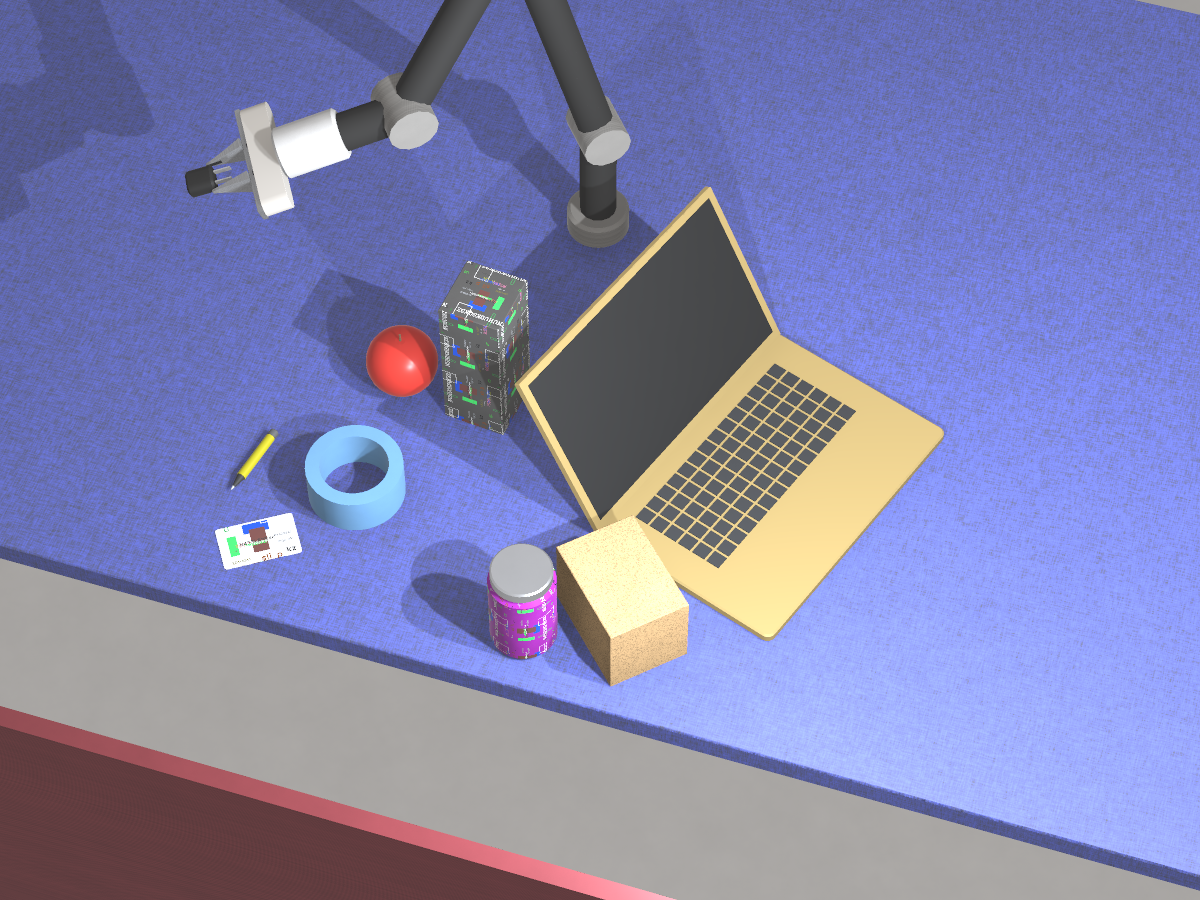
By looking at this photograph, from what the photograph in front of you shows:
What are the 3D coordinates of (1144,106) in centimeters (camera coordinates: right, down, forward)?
(65.9, -41.5, 367.8)

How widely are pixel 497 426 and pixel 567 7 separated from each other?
1.558 feet

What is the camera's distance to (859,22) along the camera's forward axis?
3.759m

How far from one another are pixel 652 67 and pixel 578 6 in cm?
13.7

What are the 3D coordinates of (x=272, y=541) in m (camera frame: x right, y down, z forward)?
(-0.356, 0.100, 3.308)

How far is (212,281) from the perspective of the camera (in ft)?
11.549

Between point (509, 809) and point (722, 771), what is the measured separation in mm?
289

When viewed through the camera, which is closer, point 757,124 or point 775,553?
point 775,553

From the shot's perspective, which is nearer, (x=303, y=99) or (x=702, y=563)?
(x=702, y=563)

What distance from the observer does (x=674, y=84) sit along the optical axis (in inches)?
145.64

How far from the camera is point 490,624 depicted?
3.205 m

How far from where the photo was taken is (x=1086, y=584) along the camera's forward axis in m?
3.276

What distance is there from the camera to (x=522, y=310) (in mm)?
3298

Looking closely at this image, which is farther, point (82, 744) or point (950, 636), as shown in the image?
point (950, 636)

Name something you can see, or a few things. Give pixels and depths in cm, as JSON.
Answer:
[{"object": "card", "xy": [258, 541], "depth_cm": 330.8}, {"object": "laptop", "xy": [719, 427], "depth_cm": 338.2}]

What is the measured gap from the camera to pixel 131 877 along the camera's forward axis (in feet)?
10.138

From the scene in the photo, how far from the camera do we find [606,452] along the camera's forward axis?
3.293 meters

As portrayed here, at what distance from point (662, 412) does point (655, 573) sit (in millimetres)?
245
